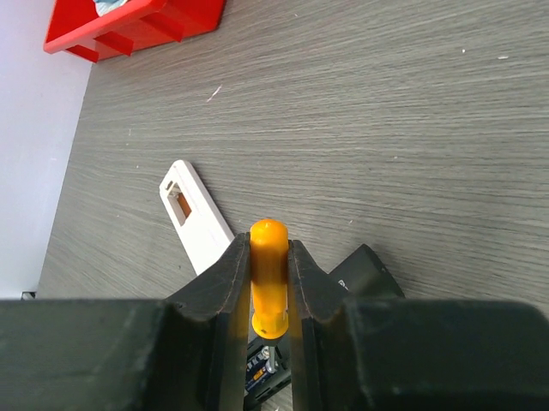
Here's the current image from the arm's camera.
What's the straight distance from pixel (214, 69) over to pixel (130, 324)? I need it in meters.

0.366 m

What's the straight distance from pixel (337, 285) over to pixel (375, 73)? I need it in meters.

0.186 m

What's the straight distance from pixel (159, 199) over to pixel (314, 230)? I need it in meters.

0.218 m

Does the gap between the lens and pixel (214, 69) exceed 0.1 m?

Yes

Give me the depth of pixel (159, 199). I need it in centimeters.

38.5 cm

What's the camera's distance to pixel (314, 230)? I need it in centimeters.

23.9 cm

